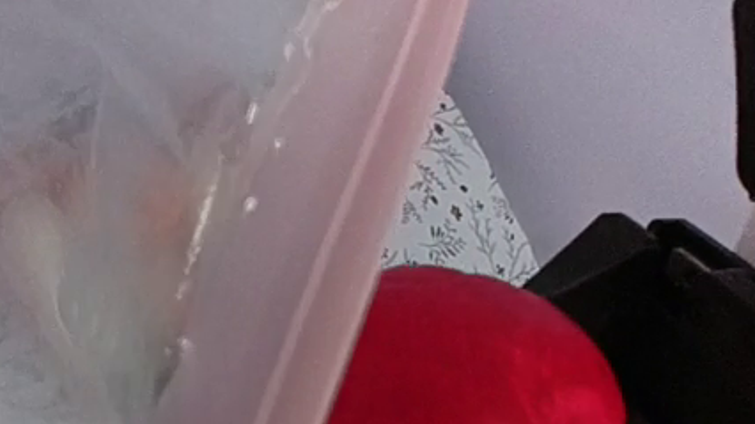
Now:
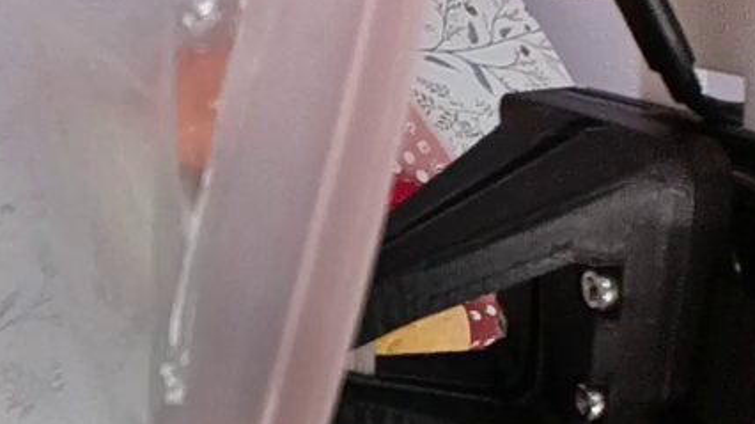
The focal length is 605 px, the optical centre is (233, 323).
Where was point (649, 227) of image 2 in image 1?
moved
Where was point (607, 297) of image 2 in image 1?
moved
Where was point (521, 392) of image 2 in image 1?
moved
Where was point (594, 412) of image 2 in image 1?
moved
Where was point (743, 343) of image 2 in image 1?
on the gripper
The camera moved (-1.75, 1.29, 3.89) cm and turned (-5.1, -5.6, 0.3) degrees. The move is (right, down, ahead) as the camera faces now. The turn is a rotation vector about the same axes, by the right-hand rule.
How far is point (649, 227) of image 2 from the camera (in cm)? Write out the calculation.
Match in image 1: it moved, so can't triangulate
Depth ≈ 7.5 cm
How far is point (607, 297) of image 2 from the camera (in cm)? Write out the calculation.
Match in image 1: it moved, so can't triangulate
Depth ≈ 8.4 cm
